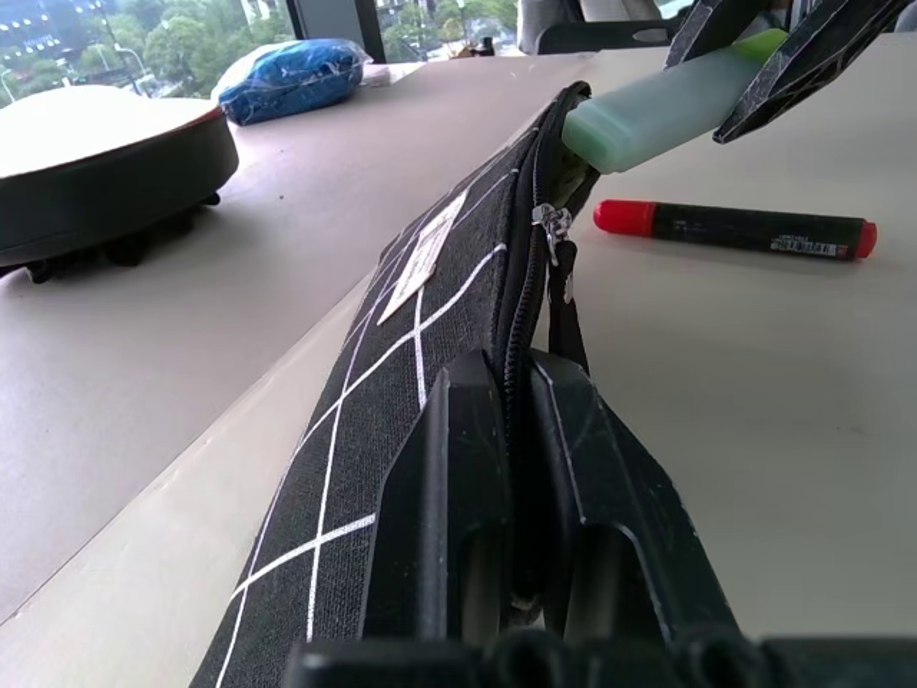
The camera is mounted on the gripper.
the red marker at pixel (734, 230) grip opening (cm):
1.8
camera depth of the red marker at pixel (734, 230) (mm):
258
